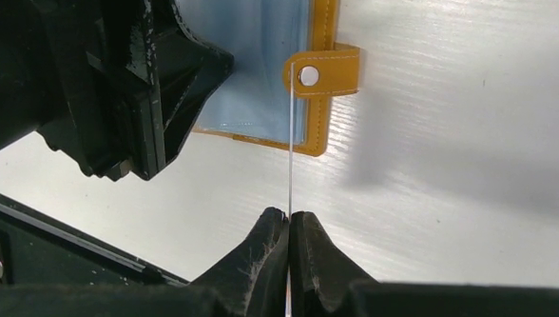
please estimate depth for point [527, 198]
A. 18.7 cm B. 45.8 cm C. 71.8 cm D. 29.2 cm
A.

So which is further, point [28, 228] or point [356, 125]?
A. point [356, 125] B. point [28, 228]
B.

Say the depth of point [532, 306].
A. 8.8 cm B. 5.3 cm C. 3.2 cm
C.

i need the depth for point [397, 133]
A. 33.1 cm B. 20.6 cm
B.

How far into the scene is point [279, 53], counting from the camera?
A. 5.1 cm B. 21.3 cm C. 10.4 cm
B.

